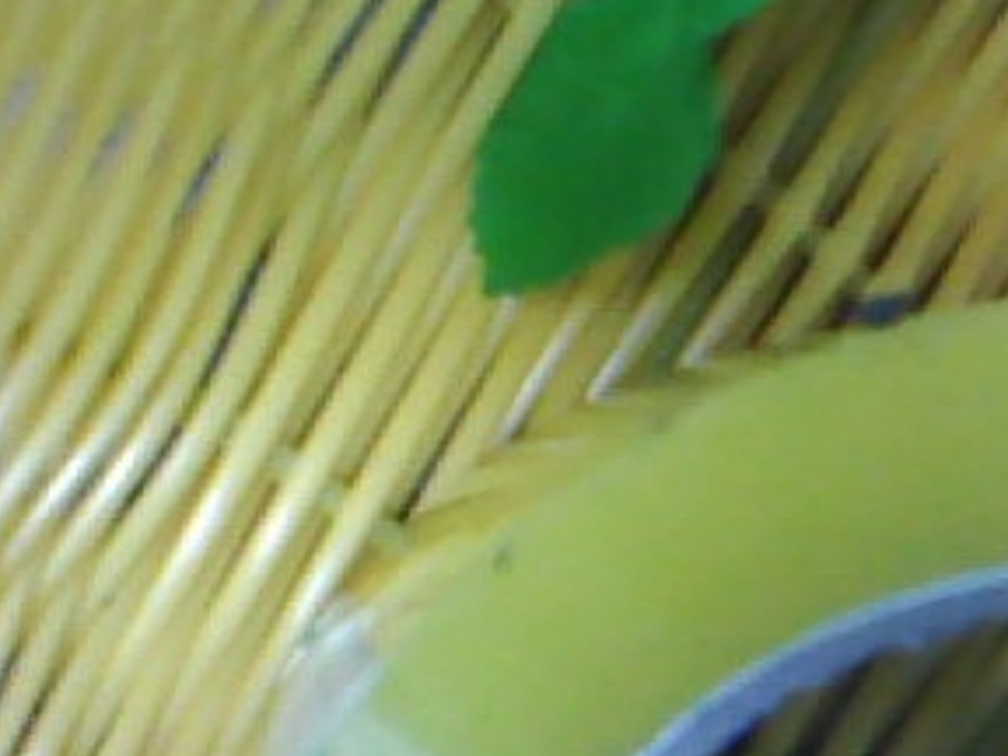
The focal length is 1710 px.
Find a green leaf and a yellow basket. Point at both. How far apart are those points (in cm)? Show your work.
Green leaf: pixel (603, 145), depth: about 13.1 cm
Yellow basket: pixel (57, 344), depth: about 12.6 cm
Offset in the image plane: about 4.4 cm
Depth offset = 13.1 - 12.6 = 0.5 cm
Total distance = sqrt(offset in the image plane^2 + depth offset^2) = sqrt(4.4^2 + 0.5^2) = 4.4 cm
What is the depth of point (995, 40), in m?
0.151
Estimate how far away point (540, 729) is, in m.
0.084
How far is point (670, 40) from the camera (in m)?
0.131
